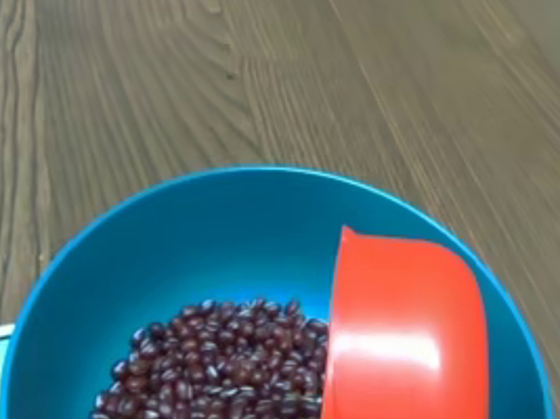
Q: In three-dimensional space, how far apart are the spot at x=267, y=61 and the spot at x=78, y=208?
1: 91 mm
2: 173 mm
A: 2: 173 mm
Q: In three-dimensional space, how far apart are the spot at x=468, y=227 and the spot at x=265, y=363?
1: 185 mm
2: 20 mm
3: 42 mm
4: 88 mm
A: 1: 185 mm
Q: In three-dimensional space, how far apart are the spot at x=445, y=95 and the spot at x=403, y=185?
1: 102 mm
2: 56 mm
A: 1: 102 mm
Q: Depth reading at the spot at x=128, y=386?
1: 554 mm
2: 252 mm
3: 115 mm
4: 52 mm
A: 2: 252 mm
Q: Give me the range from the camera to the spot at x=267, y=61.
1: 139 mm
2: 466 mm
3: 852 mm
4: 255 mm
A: 2: 466 mm
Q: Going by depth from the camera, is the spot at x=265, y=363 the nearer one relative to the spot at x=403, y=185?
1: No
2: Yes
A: 2: Yes
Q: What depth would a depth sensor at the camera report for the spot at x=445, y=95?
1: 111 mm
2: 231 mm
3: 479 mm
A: 3: 479 mm
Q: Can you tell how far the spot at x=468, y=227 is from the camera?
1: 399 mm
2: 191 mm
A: 1: 399 mm
